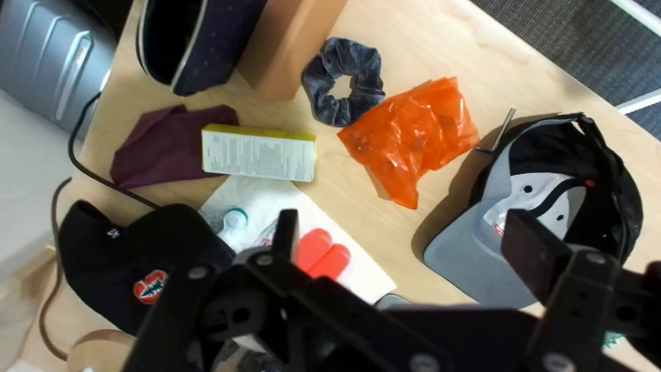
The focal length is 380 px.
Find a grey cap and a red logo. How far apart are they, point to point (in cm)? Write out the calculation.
Grey cap: at (475, 261), depth: about 49.9 cm
Red logo: at (145, 288), depth: about 49.4 cm
Offset in the image plane: about 43.3 cm
Depth offset = 49.9 - 49.4 = 0.5 cm
Distance = sqrt(offset in the image plane^2 + depth offset^2) = sqrt(43.3^2 + 0.5^2) = 43.3 cm
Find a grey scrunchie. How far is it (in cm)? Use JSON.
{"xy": [343, 83], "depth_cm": 43.7}
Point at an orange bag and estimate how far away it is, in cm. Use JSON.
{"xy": [413, 136], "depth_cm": 42.7}
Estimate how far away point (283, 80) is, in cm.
40.0
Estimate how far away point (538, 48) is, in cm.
112.7
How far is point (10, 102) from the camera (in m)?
1.11
